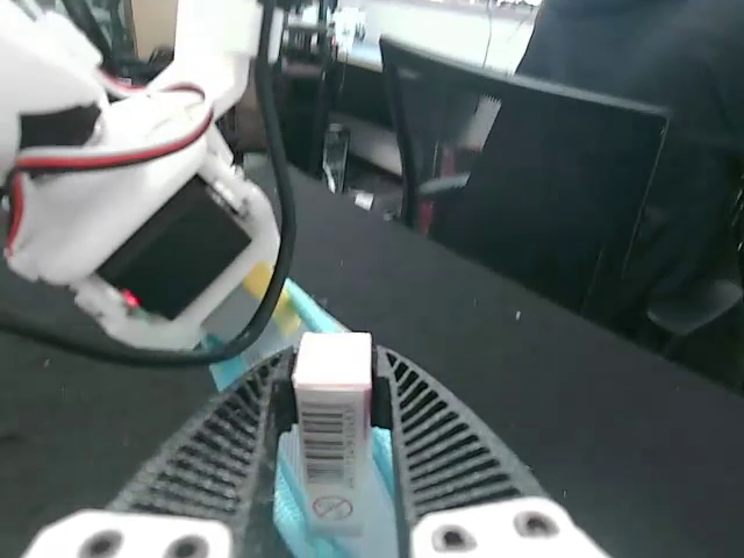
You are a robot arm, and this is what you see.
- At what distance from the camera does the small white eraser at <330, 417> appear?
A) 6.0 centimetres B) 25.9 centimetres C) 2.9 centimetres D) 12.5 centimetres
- D
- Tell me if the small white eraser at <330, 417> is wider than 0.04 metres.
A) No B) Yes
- A
